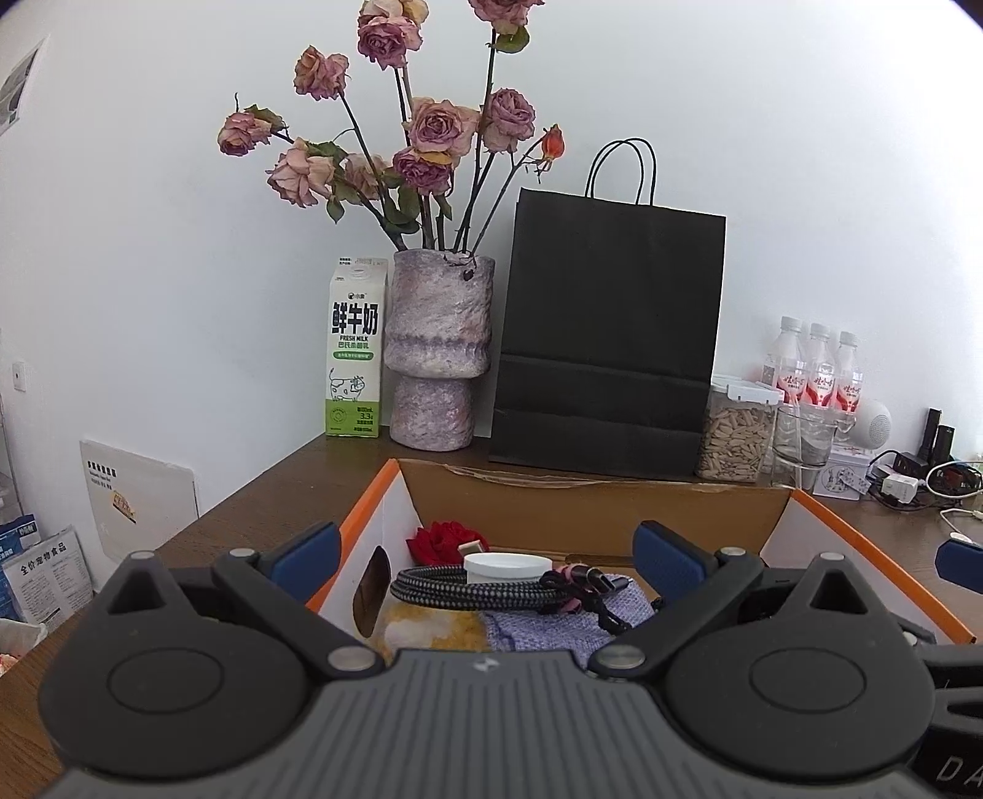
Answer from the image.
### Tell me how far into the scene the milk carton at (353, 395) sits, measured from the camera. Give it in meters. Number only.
0.576

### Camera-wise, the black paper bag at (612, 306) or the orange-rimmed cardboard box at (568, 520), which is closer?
orange-rimmed cardboard box

